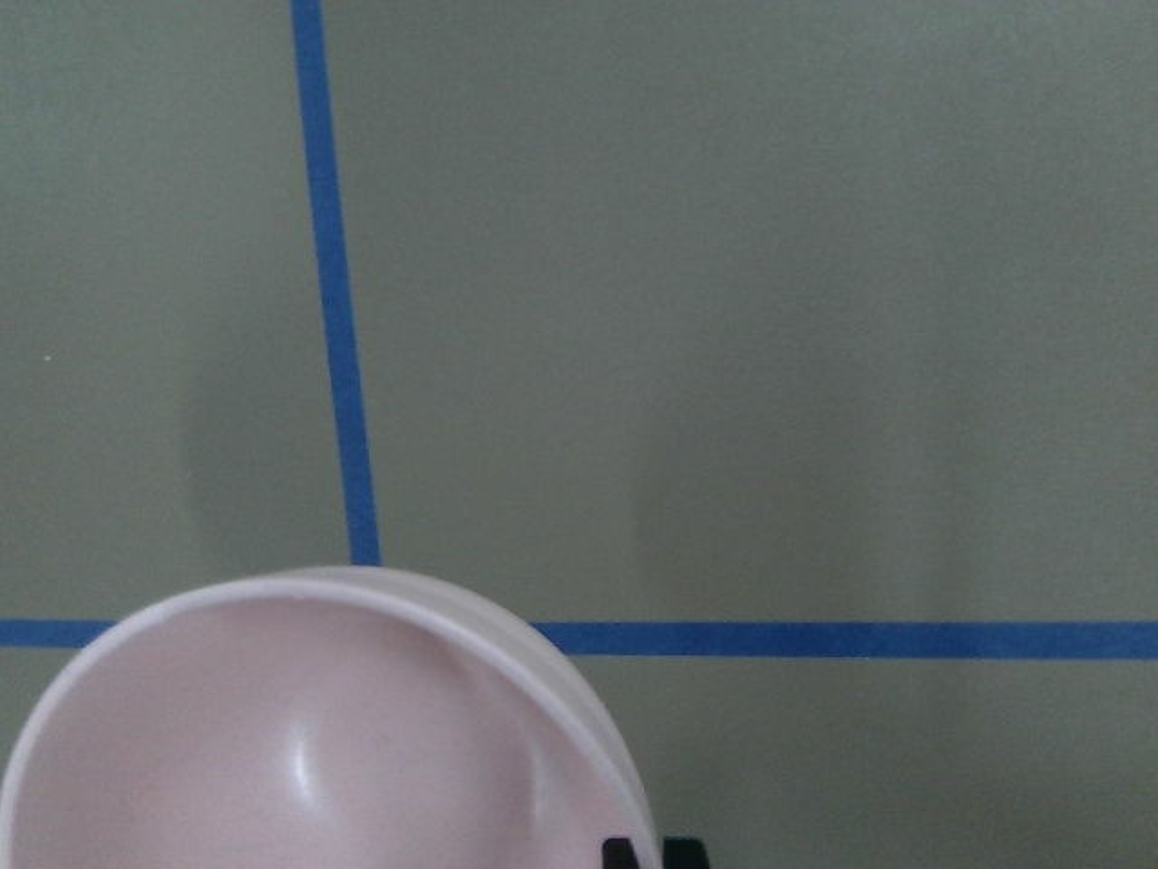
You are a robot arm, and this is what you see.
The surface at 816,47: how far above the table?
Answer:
0.0 inches.
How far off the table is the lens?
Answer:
9.4 inches.
